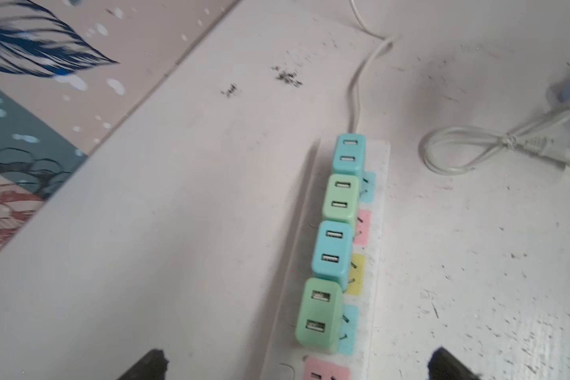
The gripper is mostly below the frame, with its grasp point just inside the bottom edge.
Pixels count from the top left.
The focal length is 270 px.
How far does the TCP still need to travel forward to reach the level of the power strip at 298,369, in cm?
7 cm
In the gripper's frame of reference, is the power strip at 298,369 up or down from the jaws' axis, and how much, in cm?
11 cm down
